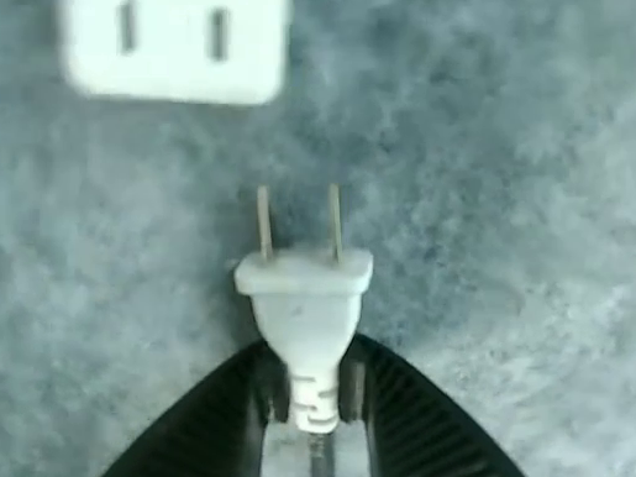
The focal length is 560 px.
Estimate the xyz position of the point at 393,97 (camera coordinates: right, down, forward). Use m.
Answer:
(0.015, -0.029, 0.114)

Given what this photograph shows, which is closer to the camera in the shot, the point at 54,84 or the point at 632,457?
the point at 54,84

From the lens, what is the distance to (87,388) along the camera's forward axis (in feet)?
0.457

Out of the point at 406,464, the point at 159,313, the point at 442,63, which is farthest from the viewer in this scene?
the point at 159,313

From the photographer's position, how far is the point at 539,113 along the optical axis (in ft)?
0.375

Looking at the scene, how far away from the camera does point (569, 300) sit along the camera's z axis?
0.129m

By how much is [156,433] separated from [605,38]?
113mm

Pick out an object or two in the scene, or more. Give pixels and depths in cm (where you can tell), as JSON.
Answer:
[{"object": "white rectangular outlet socket", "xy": [175, 22]}, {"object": "white two-prong plug", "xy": [304, 292], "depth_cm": 11.4}]

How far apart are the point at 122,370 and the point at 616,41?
5.19 inches

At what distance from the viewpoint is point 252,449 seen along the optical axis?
10.0 cm

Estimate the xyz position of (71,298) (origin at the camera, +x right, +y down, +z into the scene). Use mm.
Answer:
(-55, 14, 130)

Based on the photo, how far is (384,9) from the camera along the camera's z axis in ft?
0.354

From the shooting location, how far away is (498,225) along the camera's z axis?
0.123 meters

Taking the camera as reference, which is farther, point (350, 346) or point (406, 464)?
point (350, 346)

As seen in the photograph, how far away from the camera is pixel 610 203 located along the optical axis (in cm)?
12.1

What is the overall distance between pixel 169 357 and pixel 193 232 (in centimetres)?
3.3

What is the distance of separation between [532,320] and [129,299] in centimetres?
9.5

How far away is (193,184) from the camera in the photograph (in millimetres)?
122
